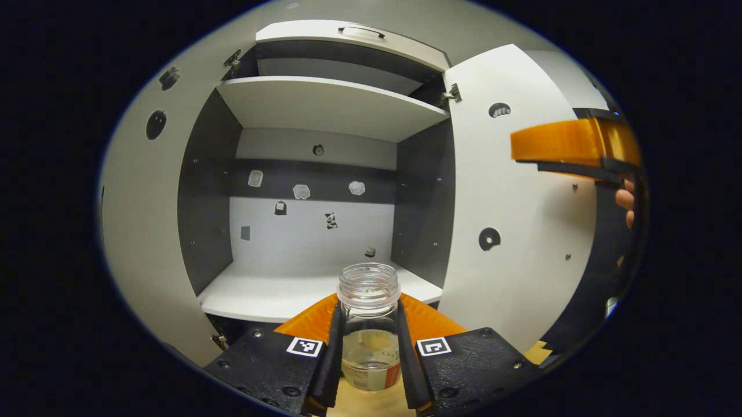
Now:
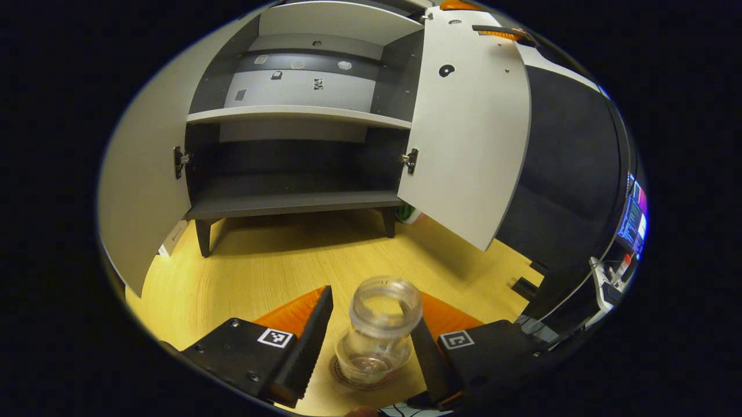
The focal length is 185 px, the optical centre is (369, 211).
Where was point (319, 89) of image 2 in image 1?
[333, 228]
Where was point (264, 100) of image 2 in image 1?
[274, 243]
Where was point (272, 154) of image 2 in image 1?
hidden
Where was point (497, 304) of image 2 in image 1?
out of view
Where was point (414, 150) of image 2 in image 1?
hidden
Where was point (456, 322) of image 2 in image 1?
on the gripper
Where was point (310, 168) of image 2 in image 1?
hidden
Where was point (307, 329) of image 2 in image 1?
on the gripper
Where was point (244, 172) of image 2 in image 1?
hidden
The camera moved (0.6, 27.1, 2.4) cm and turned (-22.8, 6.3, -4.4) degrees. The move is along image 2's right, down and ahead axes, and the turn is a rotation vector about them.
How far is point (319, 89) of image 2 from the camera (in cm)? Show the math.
In image 1: (333, 228)
Lens distortion: too large to triangulate
Estimated depth ≈ 43.3 cm
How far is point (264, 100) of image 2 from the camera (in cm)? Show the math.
In image 1: (274, 243)
Lens distortion: too large to triangulate
Estimated depth ≈ 38.3 cm
